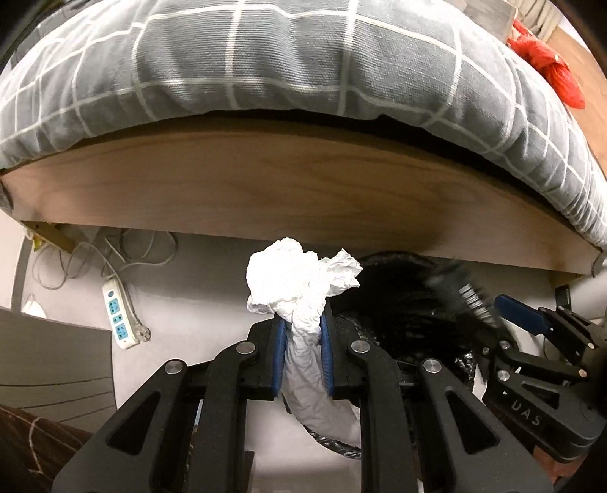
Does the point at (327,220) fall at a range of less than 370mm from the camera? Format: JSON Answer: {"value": true}
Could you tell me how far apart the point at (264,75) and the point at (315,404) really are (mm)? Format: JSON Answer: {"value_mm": 139}
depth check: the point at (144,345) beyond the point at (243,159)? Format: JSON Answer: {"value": true}
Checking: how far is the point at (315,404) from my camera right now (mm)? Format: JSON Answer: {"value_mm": 85}
